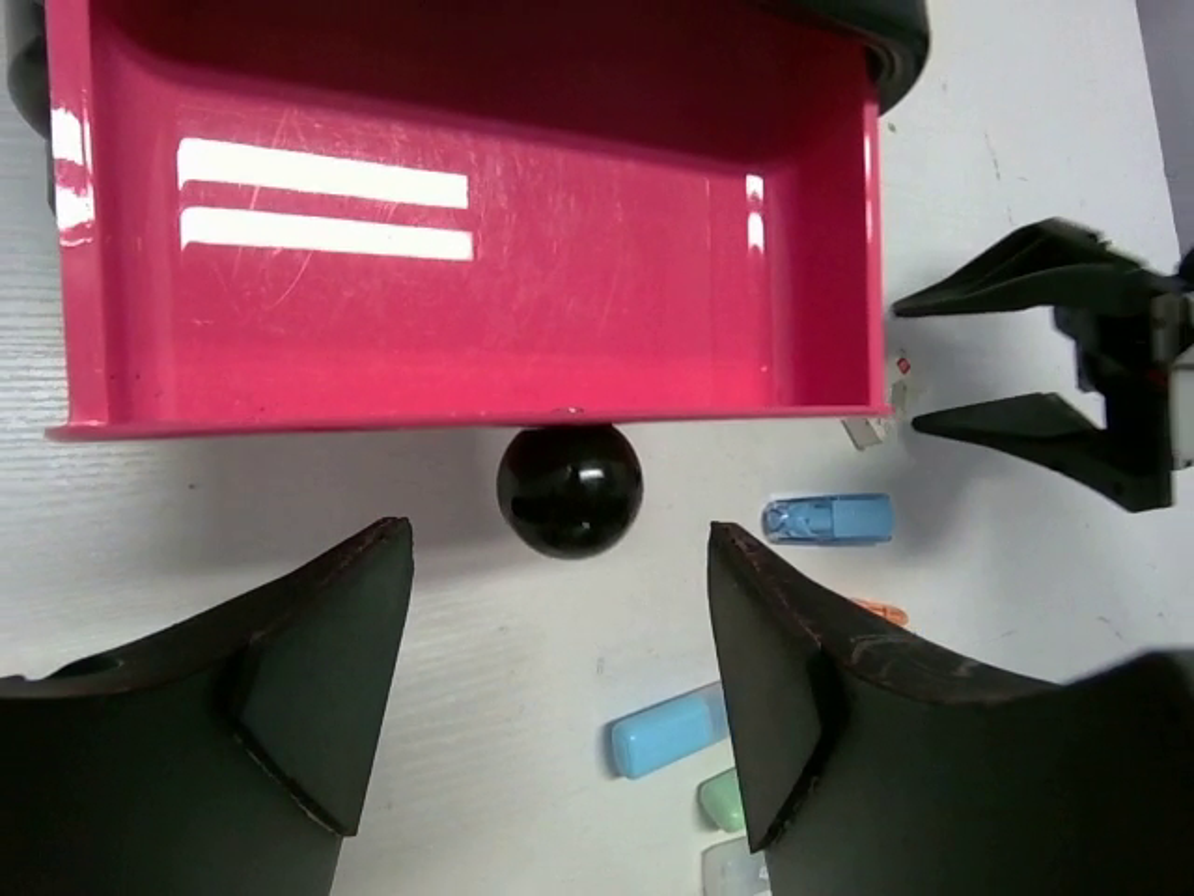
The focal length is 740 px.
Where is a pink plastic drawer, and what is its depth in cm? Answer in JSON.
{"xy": [346, 213], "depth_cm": 15.6}
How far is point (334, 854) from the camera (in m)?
0.108
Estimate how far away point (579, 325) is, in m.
0.181
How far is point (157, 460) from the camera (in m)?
0.240
